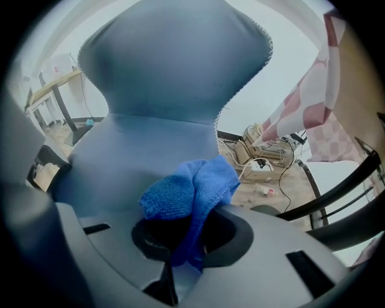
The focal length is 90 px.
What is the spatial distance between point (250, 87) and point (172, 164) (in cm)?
84.5

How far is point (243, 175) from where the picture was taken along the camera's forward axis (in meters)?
0.67

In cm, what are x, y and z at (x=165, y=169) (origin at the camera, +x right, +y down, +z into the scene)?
(-4.8, 2.5, 14.5)

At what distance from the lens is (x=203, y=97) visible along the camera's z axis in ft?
0.62

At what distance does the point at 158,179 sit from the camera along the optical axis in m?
0.13

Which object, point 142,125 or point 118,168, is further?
point 142,125

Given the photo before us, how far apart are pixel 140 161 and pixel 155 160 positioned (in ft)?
0.09

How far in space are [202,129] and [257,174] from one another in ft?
2.06

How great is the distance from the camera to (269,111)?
2.194 ft

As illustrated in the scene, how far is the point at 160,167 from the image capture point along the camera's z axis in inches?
5.69

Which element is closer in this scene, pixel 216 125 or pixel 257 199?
pixel 216 125

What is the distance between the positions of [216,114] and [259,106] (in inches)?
29.93

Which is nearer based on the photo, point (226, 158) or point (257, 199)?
point (257, 199)

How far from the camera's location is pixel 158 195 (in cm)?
7.0

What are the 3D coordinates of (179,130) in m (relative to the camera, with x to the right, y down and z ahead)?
(-0.038, -0.057, 0.213)

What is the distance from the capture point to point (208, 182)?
97 millimetres

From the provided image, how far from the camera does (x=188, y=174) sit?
10.2cm

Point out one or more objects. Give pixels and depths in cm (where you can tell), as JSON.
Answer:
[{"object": "seat", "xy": [121, 163], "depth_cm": 13.6}, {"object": "bright blue cloth", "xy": [192, 186]}, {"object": "red-and-white checked cloth", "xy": [318, 102]}, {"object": "power strip", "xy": [265, 167], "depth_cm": 57.1}]
